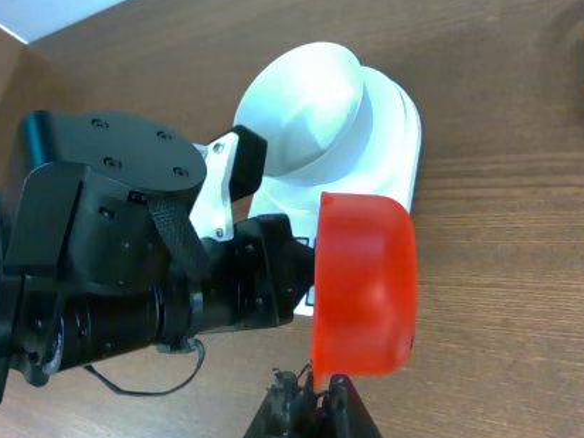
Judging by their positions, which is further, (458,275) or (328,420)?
(458,275)

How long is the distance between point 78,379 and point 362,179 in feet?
1.276

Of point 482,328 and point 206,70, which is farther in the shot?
point 206,70

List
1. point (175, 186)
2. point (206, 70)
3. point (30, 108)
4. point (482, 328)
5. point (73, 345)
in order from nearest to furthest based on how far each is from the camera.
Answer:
point (175, 186)
point (73, 345)
point (482, 328)
point (206, 70)
point (30, 108)

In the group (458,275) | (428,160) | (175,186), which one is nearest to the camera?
(175,186)

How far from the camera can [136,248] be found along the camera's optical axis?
0.619 ft

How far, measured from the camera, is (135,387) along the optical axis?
46.4cm

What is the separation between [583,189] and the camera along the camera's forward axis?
0.990 feet

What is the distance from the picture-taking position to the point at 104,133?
0.622ft

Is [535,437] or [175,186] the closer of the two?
[175,186]

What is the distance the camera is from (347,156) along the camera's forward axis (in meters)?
0.343

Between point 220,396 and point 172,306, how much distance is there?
0.645 ft

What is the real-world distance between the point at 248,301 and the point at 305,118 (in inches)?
7.80

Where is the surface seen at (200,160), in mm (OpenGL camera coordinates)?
(-40, 26, -208)

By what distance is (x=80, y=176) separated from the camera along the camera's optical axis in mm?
172

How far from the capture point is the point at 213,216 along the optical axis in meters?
0.285

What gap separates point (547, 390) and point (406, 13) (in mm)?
362

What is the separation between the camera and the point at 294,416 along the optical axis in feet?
0.236

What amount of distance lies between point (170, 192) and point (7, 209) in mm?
64

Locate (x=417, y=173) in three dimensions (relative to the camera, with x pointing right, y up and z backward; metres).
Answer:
(0.105, 0.038, -0.378)

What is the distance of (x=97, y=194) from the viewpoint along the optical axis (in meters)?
0.174

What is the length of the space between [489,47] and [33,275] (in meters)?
0.376

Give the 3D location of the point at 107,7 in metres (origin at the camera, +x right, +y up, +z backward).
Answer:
(-0.332, 0.381, -0.855)
